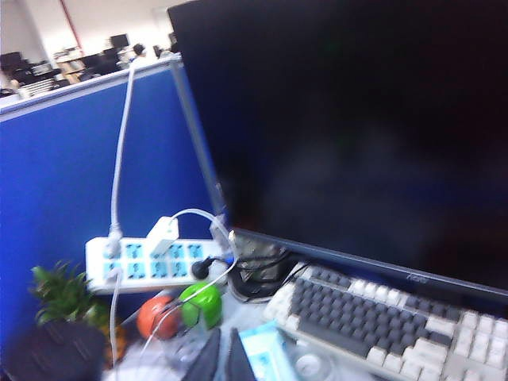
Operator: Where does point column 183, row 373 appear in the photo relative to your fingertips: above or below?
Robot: below
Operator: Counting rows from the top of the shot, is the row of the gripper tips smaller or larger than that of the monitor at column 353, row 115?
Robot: larger
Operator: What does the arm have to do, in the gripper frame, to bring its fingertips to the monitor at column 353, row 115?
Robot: 10.2 cm right / 5.0 cm down / 30.3 cm forward
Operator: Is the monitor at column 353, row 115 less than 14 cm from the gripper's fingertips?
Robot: no
